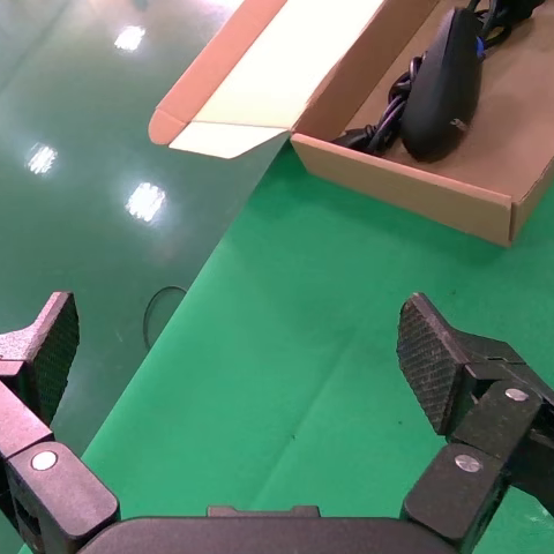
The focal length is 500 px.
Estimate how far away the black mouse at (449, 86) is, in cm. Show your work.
Actual size ≈ 4.9 cm
Opposite edges: (417, 76), (478, 96)
Size in the image = √((478 - 417)² + (96 - 76)²) = 64 px
Distance = focal length × actual size / size in the image = 500 × 4.9 / 64 = 38.3 cm
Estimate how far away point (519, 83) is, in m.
0.393
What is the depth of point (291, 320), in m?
0.408
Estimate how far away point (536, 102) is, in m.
0.381
